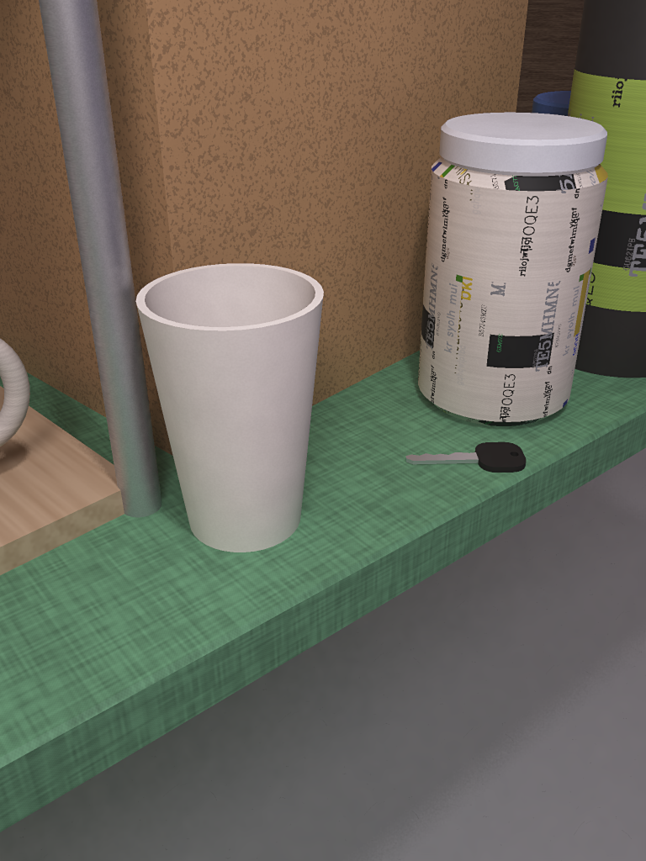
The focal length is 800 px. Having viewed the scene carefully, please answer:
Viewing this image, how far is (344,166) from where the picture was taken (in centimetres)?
38.1

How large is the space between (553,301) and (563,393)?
0.056m

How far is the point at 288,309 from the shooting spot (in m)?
0.316

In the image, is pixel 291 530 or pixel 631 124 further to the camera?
pixel 631 124

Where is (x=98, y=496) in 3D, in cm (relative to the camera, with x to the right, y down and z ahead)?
(-9.3, 2.8, 33.3)

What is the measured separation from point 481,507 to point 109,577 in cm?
16.1

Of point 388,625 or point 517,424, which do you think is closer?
point 517,424

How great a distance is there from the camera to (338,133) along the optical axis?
1.213ft

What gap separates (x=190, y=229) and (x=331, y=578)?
151 mm

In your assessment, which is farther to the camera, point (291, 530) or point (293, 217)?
point (293, 217)

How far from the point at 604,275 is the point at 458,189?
12.0 cm

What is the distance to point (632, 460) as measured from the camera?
1.531 metres

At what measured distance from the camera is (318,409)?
0.422 metres

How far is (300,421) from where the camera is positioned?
0.300m

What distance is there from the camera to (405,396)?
43.5 centimetres

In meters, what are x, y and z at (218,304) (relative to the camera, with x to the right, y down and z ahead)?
(-0.042, -0.051, 0.322)

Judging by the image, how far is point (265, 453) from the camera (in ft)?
0.966
